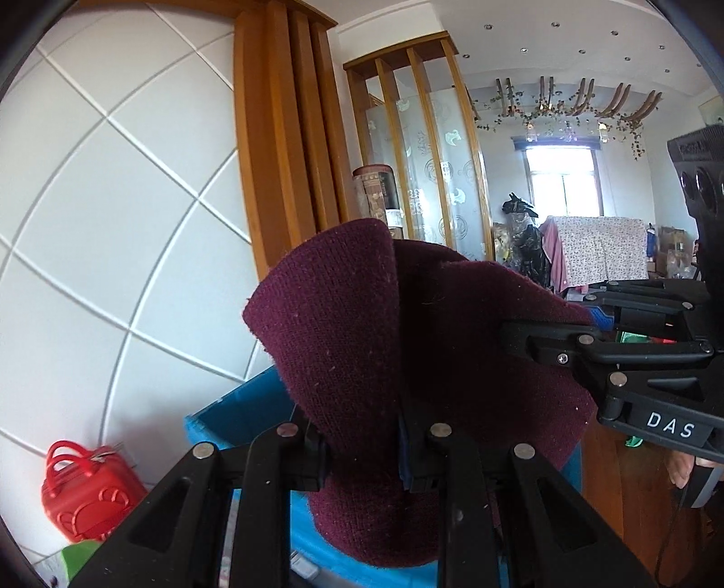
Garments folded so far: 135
### the maroon knitted cloth at (x=353, y=317) further than 4 centimetres from cam
Return a boolean.
true

### how far away is the blue plastic bin at (x=226, y=416) from the camera in this shot
In this image, the depth of the blue plastic bin at (x=226, y=416) is roughly 45.4 centimetres.

### Which one is less deep in the scene, the spot at (x=259, y=189) or the spot at (x=345, y=343)?
In the depth comparison of the spot at (x=259, y=189) and the spot at (x=345, y=343), the closer one is the spot at (x=345, y=343).

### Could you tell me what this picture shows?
Black gripper jaws hold a dark maroon knitted item in front of a blue container, in a home with a white panelled wall, wooden slats and a bright window in the background.

### For this image, is the camera closer to the spot at (x=331, y=147) or not, when compared with the spot at (x=547, y=164)? Return a boolean.
true

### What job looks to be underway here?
Handling or folding a cloth item

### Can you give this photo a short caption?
Robot grippers holding a maroon knit

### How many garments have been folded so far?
So far, 135 garments have been folded.

